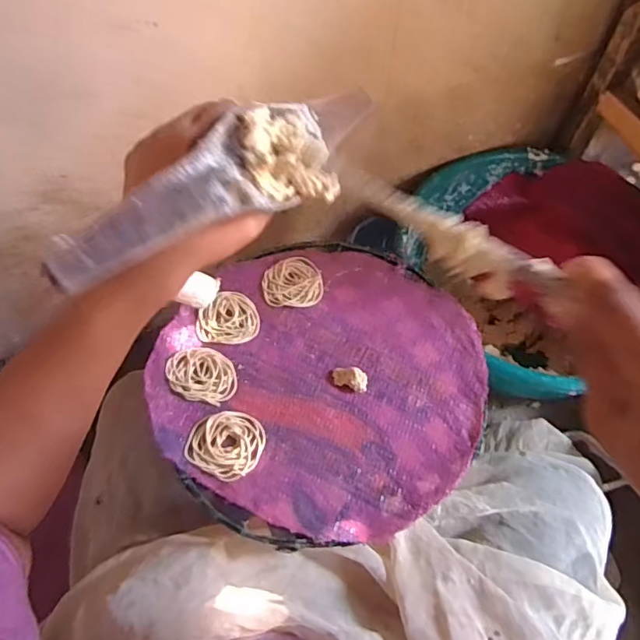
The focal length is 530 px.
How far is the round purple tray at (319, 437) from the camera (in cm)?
58.2
